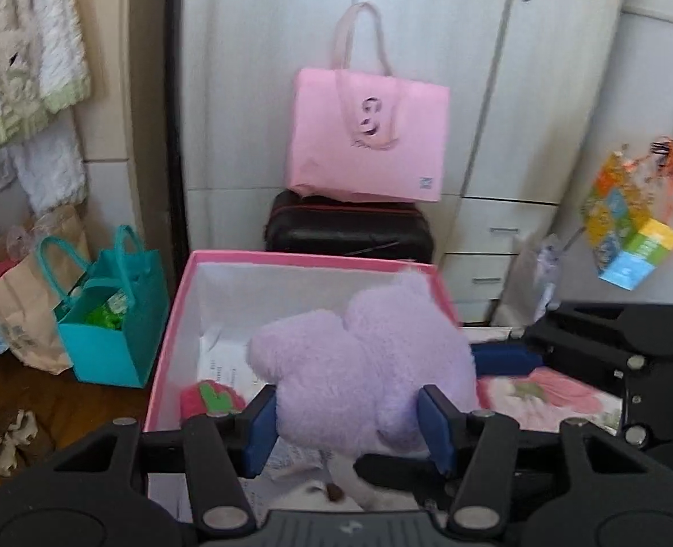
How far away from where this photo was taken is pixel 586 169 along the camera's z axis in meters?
1.040

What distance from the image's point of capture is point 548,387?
404mm

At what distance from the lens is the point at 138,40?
856mm

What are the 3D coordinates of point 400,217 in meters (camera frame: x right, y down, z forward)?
(0.137, -0.120, 0.906)

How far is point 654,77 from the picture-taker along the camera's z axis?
2.443 ft

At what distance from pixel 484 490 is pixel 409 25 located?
0.942 m

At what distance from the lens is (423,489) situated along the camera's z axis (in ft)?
0.428

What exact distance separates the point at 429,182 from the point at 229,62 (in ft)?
1.609

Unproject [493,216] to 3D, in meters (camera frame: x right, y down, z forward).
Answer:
(0.444, -0.165, 1.151)

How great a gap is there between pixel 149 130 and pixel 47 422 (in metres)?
0.841

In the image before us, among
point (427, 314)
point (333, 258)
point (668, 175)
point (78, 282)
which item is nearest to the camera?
point (427, 314)

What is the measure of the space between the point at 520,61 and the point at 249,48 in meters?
0.627

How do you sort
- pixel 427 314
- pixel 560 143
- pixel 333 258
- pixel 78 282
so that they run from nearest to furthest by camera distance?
pixel 427 314, pixel 333 258, pixel 78 282, pixel 560 143

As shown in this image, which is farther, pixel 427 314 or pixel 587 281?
pixel 587 281

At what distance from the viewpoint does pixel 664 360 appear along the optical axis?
130mm

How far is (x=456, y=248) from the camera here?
1206mm

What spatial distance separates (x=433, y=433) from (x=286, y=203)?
835 millimetres

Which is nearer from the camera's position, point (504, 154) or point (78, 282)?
point (78, 282)

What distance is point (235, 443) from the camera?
0.101m

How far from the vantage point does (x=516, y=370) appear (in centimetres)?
17.7

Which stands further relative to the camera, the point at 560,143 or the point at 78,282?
the point at 560,143

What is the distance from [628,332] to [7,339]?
1137mm

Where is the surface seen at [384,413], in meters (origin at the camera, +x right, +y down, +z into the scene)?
(0.016, 0.048, 0.140)
